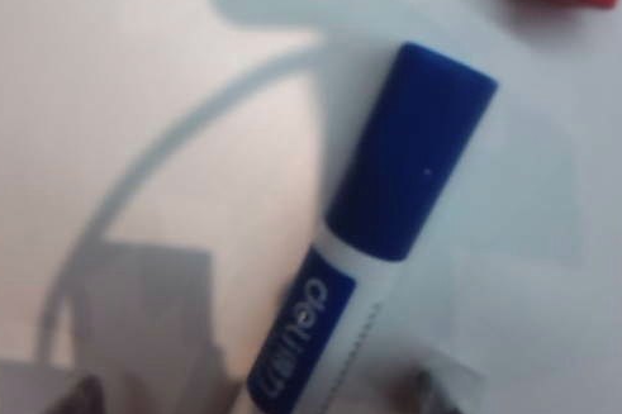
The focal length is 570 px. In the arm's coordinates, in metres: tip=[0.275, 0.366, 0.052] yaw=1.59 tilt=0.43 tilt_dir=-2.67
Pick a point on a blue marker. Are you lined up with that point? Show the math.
Blue marker: at (432, 100)
Where the gripper would land: (261, 376)
Offset right in the image ~ 0.026 m
Offset up in the image ~ 0.047 m
Image right, in the arm's axes = (cos(yaw), sin(yaw)) = (cos(1.59), sin(1.59)) = (-0.019, 1.000)
Image up, in the arm's axes = (-sin(yaw), cos(yaw)) = (-1.000, -0.019)
Move = offset right * image right + offset up * image up = 0.026 * (-0.019, 1.000) + 0.047 * (-1.000, -0.019) = (-0.047, 0.025) m
New position = tip + move = (0.275, 0.366) + (-0.047, 0.025) = (0.228, 0.391) m
Length of the move = sqrt((-0.047)**2 + 0.025**2) = 0.053 m
Lined up (within 0.02 m)? 0.053 >= 0.02, so no
